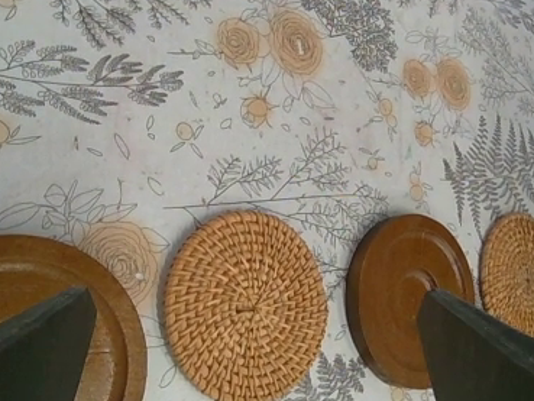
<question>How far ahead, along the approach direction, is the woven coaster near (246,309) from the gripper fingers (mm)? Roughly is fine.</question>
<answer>~71 millimeters.</answer>
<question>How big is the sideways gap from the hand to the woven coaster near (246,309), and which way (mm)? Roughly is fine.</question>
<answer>7 millimeters left.</answer>
